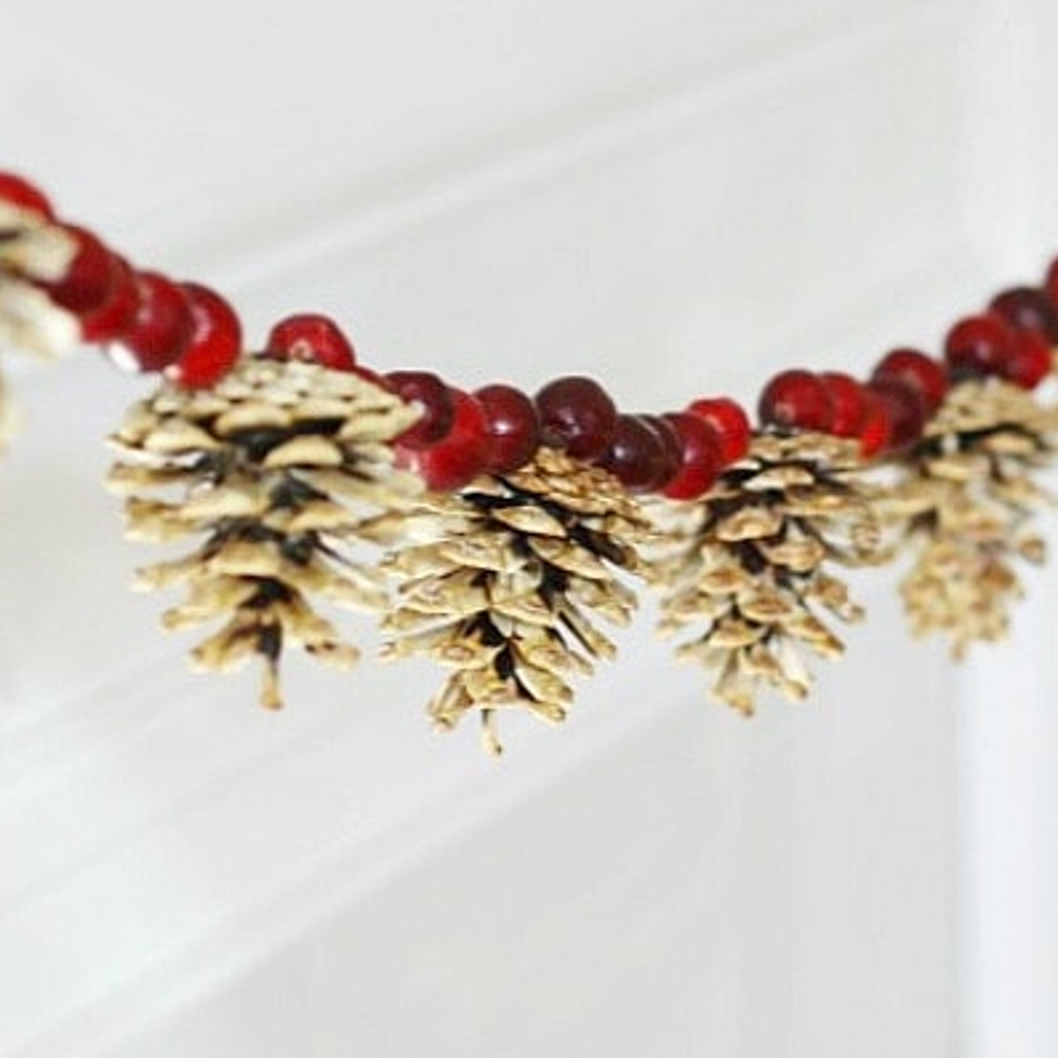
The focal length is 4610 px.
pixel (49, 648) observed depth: 92.6 cm
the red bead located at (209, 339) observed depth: 73.8 cm
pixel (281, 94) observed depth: 97.8 cm
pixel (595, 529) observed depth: 79.6 cm
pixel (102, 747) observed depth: 94.3 cm
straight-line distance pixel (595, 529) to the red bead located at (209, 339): 9.1 cm
